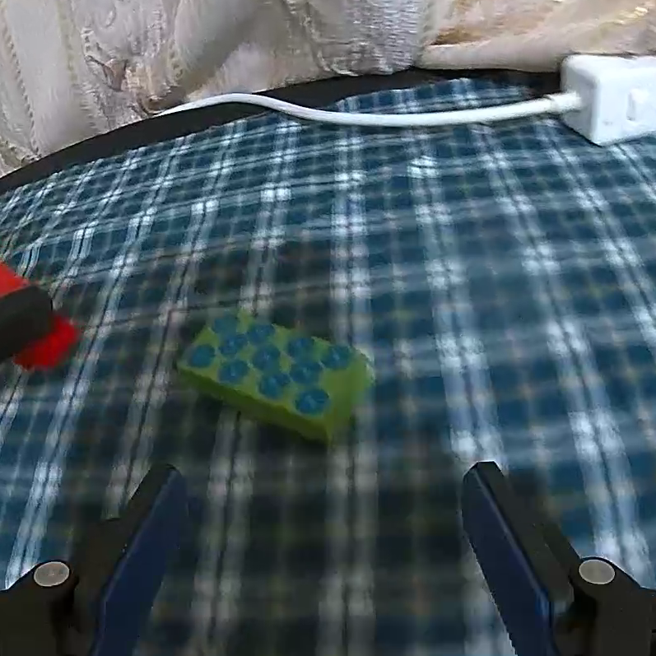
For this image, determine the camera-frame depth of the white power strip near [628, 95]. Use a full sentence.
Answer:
Measured from the camera, the white power strip near [628, 95] is 21.6 centimetres away.
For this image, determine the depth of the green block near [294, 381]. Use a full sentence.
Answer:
Measured from the camera, the green block near [294, 381] is 15.7 centimetres away.
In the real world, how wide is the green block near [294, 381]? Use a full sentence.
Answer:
To fit around the green block near [294, 381], the fingers should spread 3.1 centimetres.
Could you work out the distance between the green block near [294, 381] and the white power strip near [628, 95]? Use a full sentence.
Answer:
The segment joining the green block near [294, 381] and the white power strip near [628, 95] has a length of 23.2 centimetres.
